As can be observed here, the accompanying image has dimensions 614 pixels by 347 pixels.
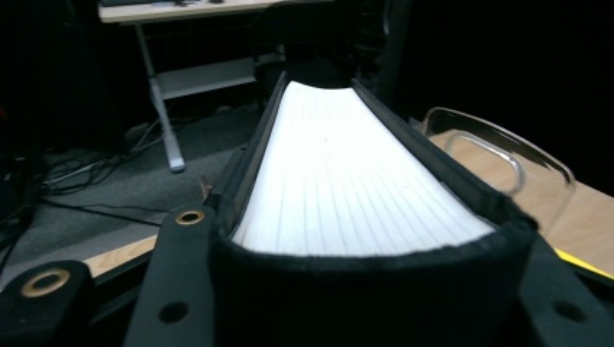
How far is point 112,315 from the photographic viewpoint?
0.201 ft

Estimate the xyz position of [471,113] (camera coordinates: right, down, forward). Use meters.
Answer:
(0.650, -0.239, 1.234)

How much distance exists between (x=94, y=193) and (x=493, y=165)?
162.9 cm

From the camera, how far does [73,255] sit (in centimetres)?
117.9

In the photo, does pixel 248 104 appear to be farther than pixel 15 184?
Yes

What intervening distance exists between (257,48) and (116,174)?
978 millimetres

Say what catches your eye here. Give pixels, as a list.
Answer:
- black book (348, 180)

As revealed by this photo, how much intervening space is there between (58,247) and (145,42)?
0.995 m

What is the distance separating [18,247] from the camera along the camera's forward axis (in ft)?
3.966

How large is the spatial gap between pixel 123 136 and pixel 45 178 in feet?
1.506

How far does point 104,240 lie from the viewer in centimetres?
123.5

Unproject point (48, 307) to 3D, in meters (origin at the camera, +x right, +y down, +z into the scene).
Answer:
(-0.044, 0.023, 0.053)

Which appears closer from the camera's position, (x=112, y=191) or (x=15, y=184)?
(x=15, y=184)

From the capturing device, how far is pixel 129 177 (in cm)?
157.5

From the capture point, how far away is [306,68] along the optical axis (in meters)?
1.537

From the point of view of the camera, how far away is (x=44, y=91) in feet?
4.507

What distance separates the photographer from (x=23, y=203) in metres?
1.278

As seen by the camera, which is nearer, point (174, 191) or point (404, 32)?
point (404, 32)
